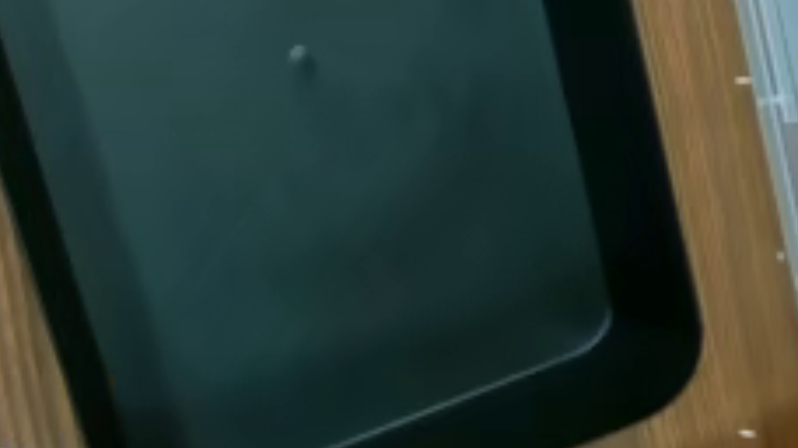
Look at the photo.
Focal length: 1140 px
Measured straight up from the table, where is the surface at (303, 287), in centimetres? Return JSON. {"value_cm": 0.0}
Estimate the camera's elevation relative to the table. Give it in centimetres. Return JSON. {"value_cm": 34.6}
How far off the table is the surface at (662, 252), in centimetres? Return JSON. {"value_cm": 2.2}
